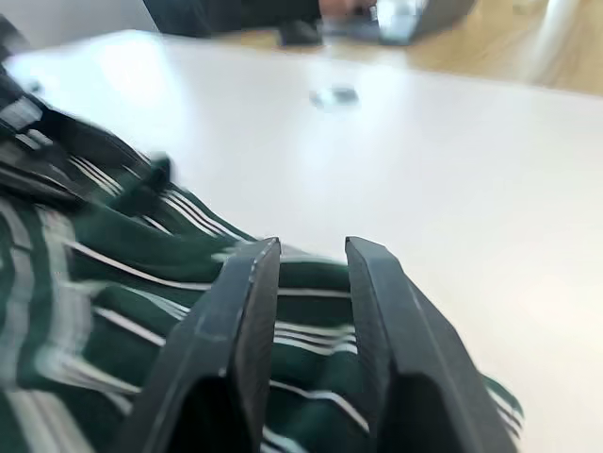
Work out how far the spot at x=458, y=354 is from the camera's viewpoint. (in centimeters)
About 5.2 centimeters from the camera.
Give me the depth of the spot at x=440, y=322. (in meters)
Maybe 0.054 meters.
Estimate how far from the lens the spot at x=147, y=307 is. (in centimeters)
That's 10.6 centimeters.
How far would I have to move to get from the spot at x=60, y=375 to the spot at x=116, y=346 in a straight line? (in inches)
About 0.7 inches apart.
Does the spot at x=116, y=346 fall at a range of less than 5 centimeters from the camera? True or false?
false
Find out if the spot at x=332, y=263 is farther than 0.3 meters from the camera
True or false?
false
